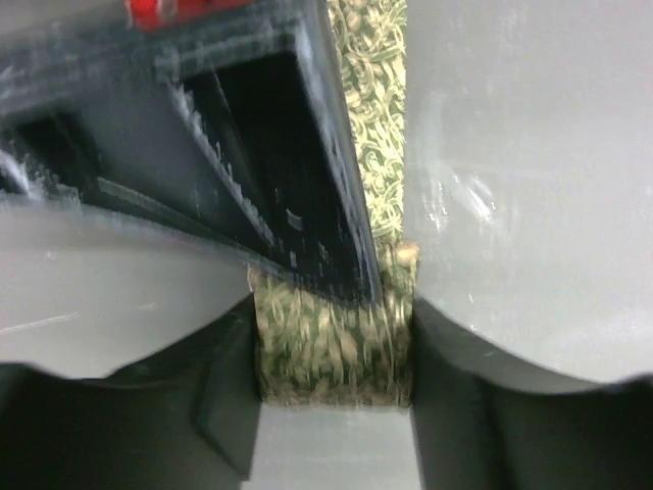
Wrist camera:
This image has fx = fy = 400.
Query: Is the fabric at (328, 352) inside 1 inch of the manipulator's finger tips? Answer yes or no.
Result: no
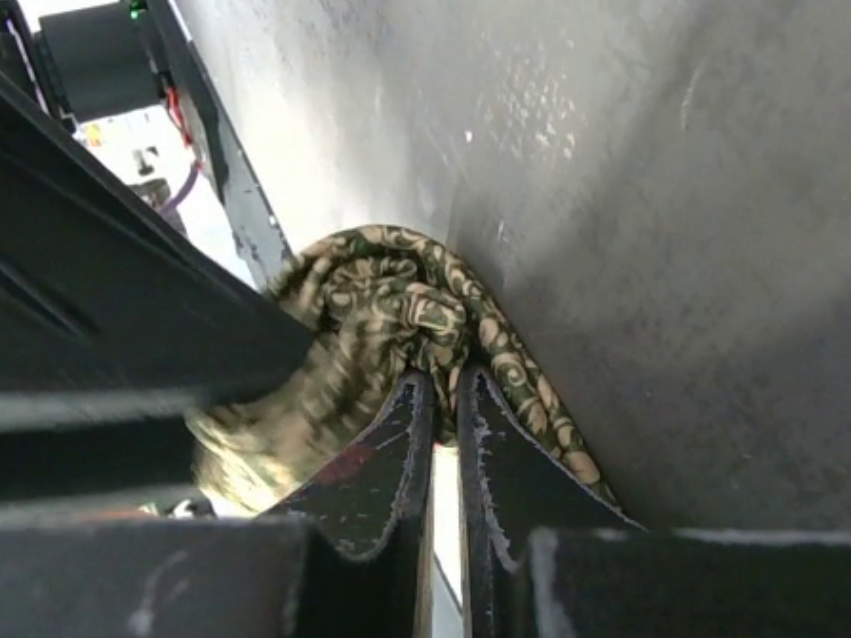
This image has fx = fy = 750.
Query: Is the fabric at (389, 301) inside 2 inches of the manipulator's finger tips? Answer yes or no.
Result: yes
